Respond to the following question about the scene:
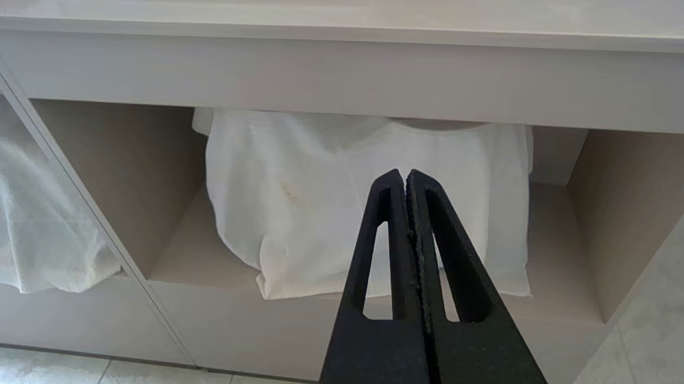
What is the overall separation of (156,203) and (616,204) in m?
0.809

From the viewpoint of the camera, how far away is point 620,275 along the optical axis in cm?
66.9

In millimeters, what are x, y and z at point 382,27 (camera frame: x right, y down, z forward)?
(38, -153, 418)

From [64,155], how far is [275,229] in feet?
1.059

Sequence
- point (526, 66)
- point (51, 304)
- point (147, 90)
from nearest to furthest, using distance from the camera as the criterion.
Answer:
point (526, 66), point (147, 90), point (51, 304)

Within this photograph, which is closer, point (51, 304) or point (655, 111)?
point (655, 111)

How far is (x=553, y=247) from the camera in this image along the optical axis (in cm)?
81.6

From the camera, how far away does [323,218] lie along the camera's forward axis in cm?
73.3

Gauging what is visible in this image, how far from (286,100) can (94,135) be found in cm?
36.1

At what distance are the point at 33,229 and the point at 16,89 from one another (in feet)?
1.286

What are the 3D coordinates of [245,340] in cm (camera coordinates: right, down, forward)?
(-20.4, 31.4, 94.1)

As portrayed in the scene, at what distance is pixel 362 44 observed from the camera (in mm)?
435

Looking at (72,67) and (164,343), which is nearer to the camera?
(72,67)

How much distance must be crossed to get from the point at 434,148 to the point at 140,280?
0.589 meters

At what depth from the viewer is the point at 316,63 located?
45.7 cm

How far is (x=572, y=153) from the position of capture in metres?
0.878

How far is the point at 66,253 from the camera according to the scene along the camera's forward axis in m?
0.859

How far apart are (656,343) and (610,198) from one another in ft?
2.083

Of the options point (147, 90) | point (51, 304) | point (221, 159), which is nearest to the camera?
point (147, 90)

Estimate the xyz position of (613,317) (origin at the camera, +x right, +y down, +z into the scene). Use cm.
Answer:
(43.8, 20.2, 68.3)

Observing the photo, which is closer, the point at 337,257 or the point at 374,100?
the point at 374,100

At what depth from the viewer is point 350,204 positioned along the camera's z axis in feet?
2.317

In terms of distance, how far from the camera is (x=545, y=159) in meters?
0.898
